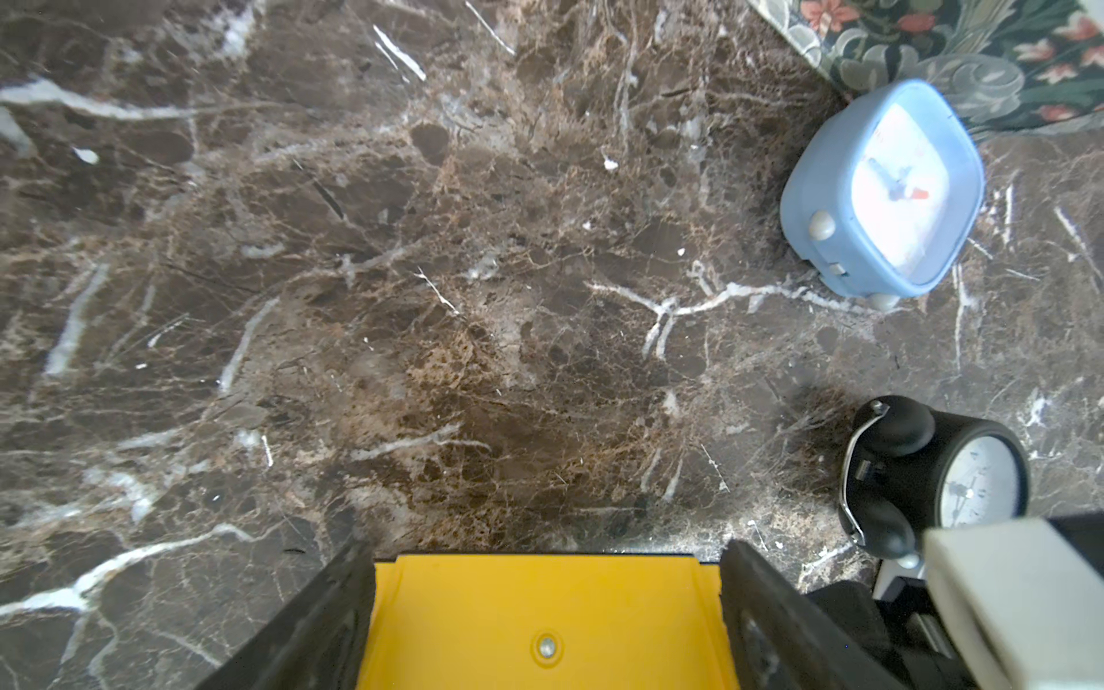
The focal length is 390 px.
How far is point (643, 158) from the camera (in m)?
0.197
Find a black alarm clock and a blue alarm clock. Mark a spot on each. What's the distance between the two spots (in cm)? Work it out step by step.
Black alarm clock: at (933, 468), depth: about 20.6 cm
Blue alarm clock: at (883, 195), depth: about 19.9 cm
Offset across the image: about 13.8 cm
Depth offset = 20.6 - 19.9 = 0.7 cm
Distance = sqrt(offset across the image^2 + depth offset^2) = sqrt(13.8^2 + 0.7^2) = 13.8 cm
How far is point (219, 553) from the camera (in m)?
0.158
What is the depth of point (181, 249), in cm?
14.9
